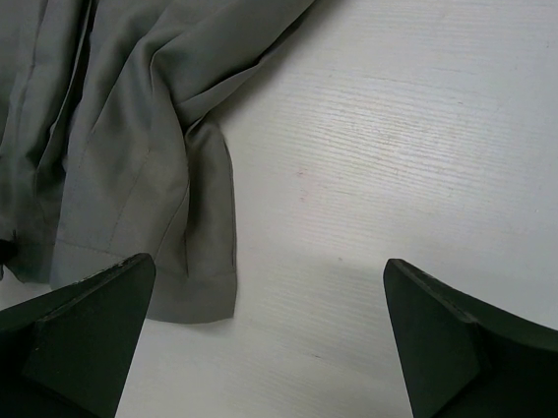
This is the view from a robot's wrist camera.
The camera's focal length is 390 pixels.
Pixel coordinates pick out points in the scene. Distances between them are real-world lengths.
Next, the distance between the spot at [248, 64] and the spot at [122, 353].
roughly 10.0 in
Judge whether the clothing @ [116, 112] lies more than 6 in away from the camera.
yes
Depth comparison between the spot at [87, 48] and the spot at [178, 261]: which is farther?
The spot at [87, 48] is further away.
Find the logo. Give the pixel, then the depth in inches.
I can't tell, because I don't see any logo.
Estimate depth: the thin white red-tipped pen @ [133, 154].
The camera can't see the thin white red-tipped pen from here.
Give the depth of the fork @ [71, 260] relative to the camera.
This photo doesn't show any fork.
